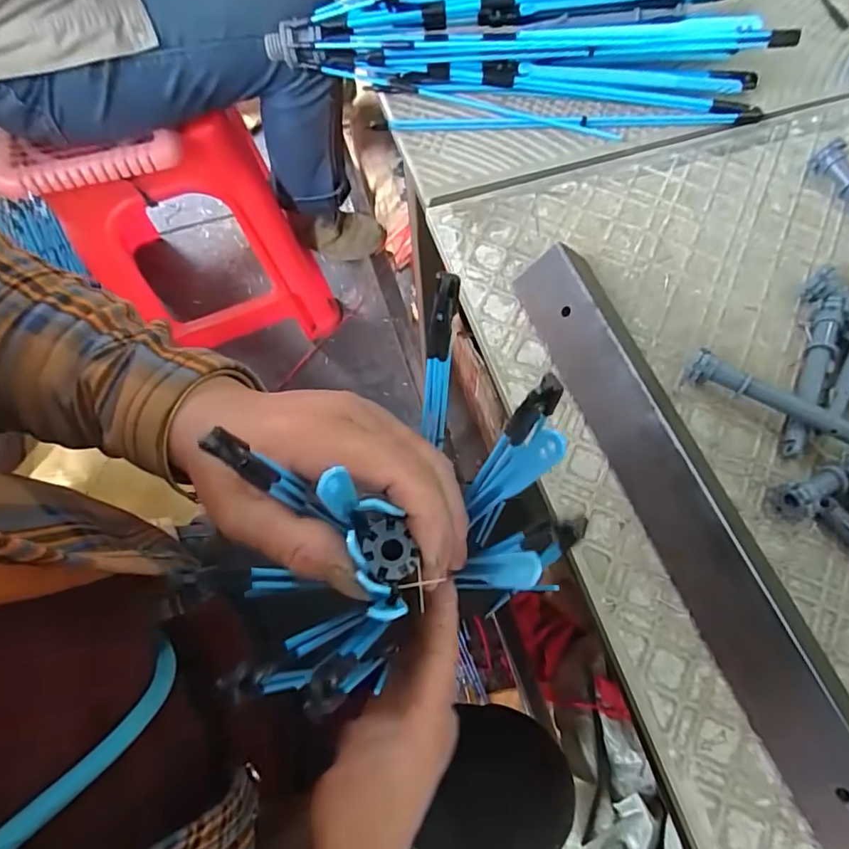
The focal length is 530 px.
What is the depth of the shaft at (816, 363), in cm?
29.2
